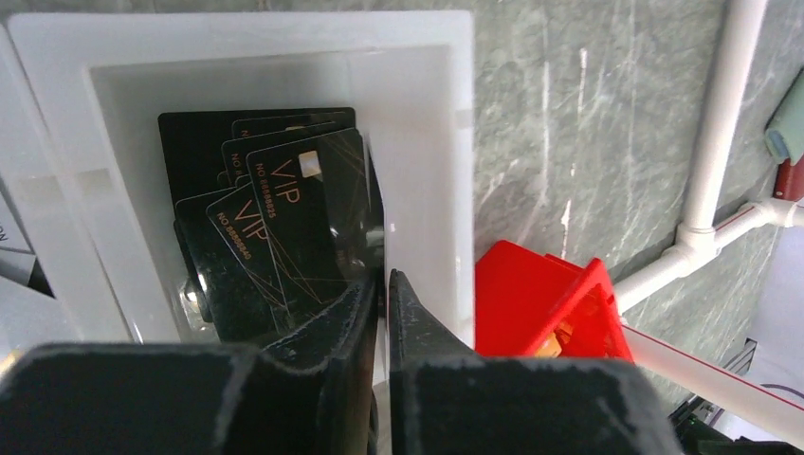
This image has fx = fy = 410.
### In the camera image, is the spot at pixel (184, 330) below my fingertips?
Yes.

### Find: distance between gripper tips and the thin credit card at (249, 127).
Close to 8.8 cm.

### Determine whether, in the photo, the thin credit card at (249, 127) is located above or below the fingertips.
The thin credit card at (249, 127) appears above the fingertips in the photo.

